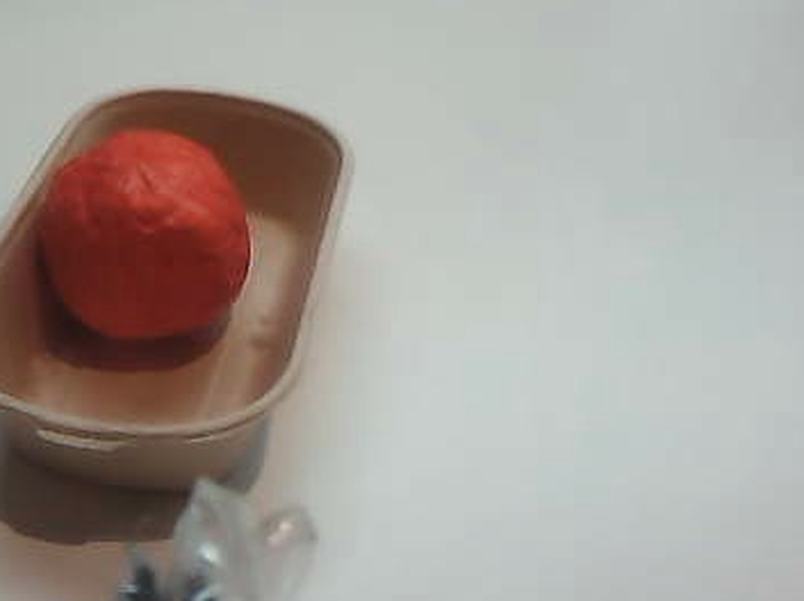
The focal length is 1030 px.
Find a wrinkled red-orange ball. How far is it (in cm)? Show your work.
Position in the image: (142, 221)
Edge pixels: (127, 130), (161, 335)
Apparent size = sqrt((161 - 127)**2 + (335 - 130)**2) = 208 px
Physical size ~ 7.2 cm
Depth = focal length * physical size / apparent size = 1030 * 7.2 / 208 = 35.7 cm
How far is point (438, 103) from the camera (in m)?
0.540
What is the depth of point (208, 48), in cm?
57.2
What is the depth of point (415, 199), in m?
0.468
